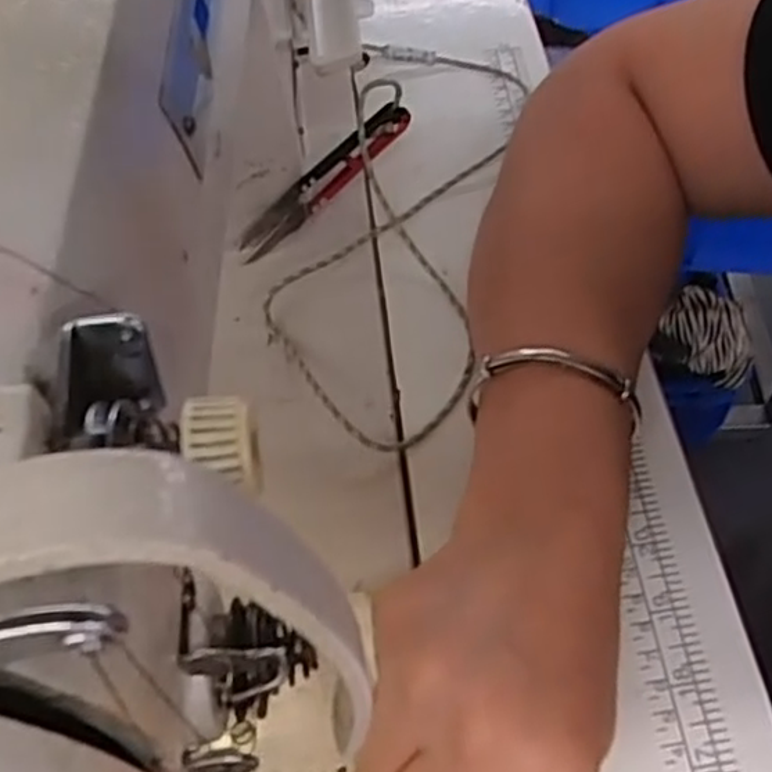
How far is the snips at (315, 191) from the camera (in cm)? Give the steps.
Endpoints: (243, 251), (405, 107)
Real size ≈ 10.5 cm
Size in the image = √((405 − 243)² + (251 − 107)²) = 217 px
Focal length ≈ 880 px
Distance from the camera = focal length × real size ÷ size in the image = 880 × 10.5 ÷ 217 = 42.6 cm
